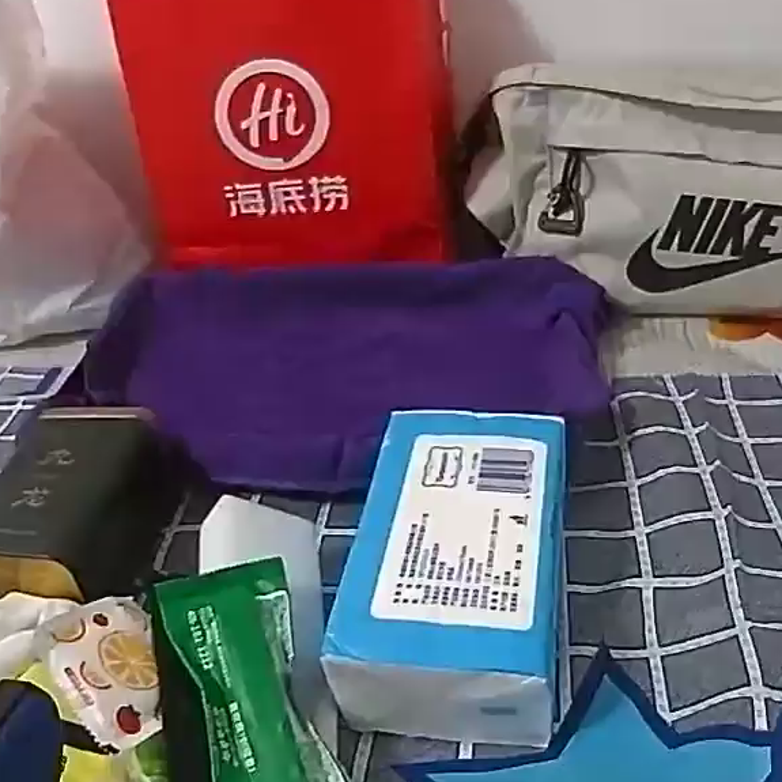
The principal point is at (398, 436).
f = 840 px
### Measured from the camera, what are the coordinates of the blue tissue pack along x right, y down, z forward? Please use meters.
(0.009, 0.070, 0.320)

